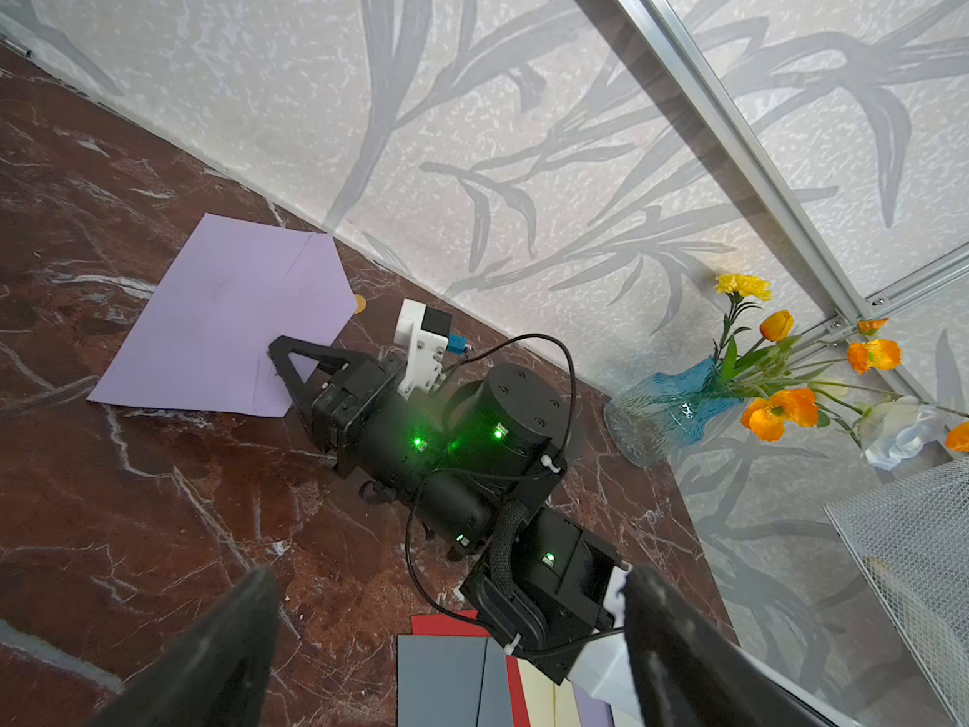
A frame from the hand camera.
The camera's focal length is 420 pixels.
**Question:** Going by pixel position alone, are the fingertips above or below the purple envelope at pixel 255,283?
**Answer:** Below

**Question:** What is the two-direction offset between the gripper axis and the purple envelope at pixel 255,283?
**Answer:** Left: 17.2 cm, down: 3.0 cm

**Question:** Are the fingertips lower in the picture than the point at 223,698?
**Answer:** No

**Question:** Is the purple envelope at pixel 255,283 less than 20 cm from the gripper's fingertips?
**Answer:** No

